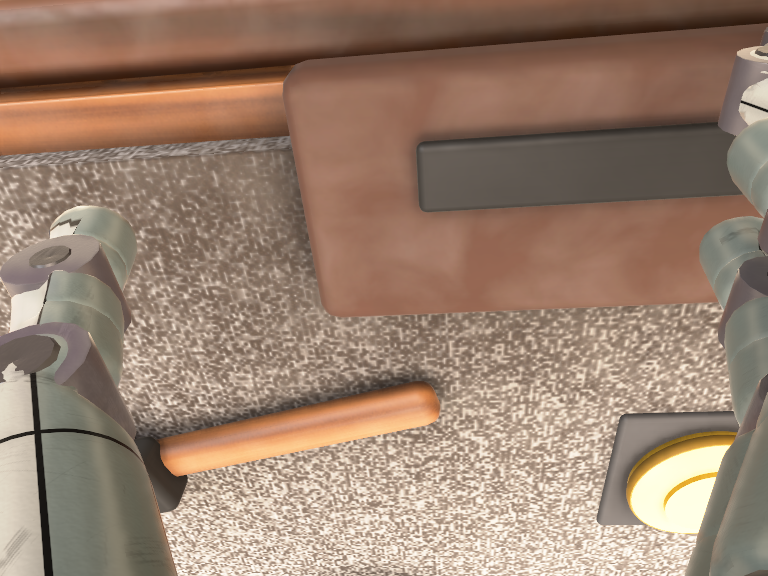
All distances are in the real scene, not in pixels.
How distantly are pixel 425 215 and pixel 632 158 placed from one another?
0.096 metres

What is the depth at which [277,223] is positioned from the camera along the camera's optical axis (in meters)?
0.334

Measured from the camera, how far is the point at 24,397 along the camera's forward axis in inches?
2.91

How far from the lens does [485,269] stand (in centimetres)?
29.3

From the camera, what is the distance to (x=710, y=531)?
71mm

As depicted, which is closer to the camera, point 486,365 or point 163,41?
point 163,41

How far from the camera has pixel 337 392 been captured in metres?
0.416

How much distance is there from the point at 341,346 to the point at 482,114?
198 millimetres

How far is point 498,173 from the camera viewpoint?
0.253 meters

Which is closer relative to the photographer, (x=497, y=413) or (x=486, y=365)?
(x=486, y=365)

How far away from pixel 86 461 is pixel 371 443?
39.6 cm

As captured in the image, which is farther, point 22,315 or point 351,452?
point 351,452

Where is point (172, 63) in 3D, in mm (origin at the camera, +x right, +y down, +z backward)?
(-123, -131, -325)

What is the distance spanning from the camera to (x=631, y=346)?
378 millimetres

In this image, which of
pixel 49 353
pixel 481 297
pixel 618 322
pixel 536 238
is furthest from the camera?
pixel 618 322

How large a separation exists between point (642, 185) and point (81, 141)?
0.310m

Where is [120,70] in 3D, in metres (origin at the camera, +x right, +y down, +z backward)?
(-0.155, -0.128, -0.329)

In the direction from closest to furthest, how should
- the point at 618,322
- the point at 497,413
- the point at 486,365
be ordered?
the point at 618,322
the point at 486,365
the point at 497,413

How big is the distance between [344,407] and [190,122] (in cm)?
21.4

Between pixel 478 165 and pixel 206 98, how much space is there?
0.538 ft

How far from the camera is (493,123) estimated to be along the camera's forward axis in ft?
0.815

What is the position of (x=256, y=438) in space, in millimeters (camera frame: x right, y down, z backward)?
(-94, 111, -414)

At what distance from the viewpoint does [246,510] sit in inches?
20.06
